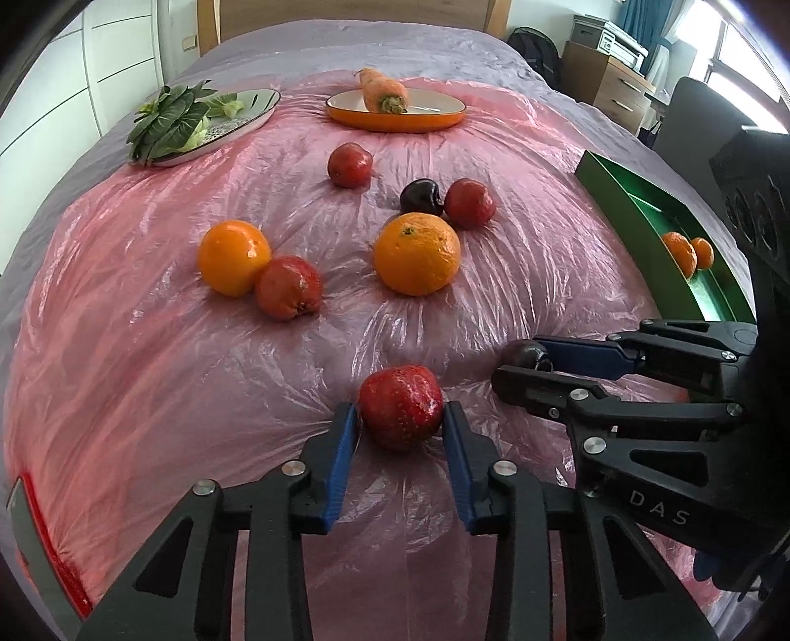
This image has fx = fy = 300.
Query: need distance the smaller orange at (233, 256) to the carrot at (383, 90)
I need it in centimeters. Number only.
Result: 26.0
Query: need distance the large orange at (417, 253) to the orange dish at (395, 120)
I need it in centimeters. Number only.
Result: 21.3
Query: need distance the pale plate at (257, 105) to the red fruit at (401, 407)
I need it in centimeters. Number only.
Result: 44.2
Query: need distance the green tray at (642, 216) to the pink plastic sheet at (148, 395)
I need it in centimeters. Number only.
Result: 34.9
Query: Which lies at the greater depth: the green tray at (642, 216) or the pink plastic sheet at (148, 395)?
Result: green tray
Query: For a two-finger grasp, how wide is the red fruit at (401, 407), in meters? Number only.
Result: 0.032
